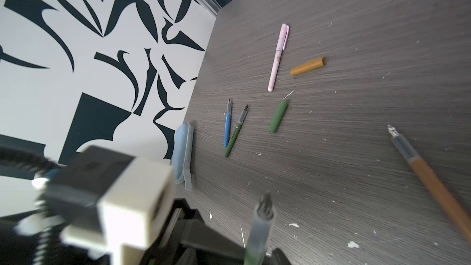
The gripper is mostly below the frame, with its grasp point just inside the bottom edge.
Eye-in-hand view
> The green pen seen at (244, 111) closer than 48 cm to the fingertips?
Yep.
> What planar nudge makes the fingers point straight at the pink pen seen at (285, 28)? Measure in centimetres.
Right by 11.1 cm, up by 14.4 cm.
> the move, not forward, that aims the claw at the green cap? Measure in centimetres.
Right by 9.0 cm, up by 1.3 cm.
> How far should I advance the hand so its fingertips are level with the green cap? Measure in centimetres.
About 26.3 cm.
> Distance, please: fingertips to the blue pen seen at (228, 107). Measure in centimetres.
About 39.3 cm.
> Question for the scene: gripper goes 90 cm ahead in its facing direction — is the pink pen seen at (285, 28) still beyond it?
Nope.
